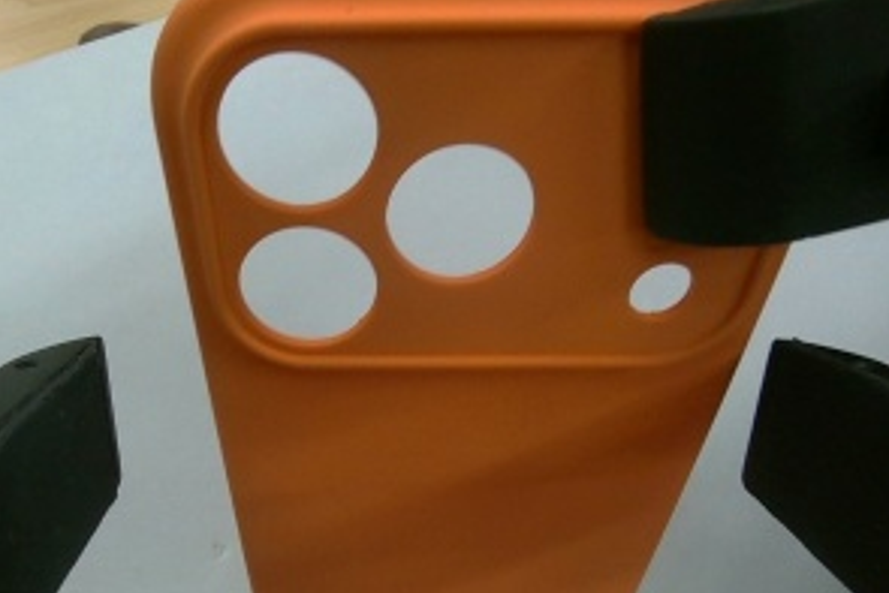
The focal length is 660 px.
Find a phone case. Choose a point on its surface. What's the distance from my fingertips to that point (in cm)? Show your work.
Where the fingertips would meet: pixel (419, 364), depth ≈ 11.2 cm
Phone case: pixel (447, 489), depth ≈ 8.8 cm
Forward = object depth - fingertip depth = 8.8 - 11.2 = -2.4 cm
Right of the fingertips ≈ 0.2 cm
Down from the fingertips ≈ 1.6 cm
Total distance = sqrt(forward^2 + right^2 + down^2) = sqrt((-2.4)^2 + 0.2^2 + 1.6^2) = 2.9 cm
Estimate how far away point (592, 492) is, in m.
0.09
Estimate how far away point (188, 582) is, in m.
0.20
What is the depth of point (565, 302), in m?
0.07
